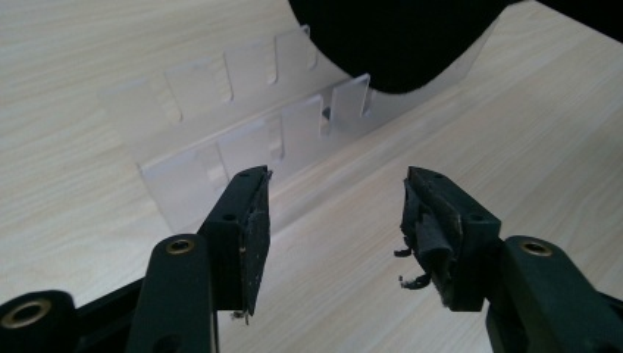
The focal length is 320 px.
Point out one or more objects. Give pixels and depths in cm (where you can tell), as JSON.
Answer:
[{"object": "black bag", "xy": [400, 44], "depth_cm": 19.9}, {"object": "clear rack", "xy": [243, 125]}]

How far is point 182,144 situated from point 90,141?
2.84 inches

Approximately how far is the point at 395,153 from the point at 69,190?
23.8 centimetres

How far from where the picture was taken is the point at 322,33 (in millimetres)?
224

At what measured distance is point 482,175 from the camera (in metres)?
0.256

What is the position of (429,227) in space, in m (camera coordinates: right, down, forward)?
(0.032, 0.014, 0.087)

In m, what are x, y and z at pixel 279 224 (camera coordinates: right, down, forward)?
(-0.021, 0.032, 0.214)

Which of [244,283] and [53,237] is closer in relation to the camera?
[244,283]

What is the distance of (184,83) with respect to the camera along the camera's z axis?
7.76 inches

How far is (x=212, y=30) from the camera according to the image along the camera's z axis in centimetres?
33.6

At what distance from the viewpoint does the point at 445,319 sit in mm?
189

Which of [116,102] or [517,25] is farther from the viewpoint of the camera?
[517,25]

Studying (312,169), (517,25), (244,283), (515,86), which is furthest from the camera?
(517,25)

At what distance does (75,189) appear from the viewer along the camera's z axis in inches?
8.45

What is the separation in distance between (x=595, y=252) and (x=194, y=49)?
1.234 feet

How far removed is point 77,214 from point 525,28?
51.7 cm

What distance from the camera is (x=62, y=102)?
25.8cm

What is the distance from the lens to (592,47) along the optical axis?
0.393m
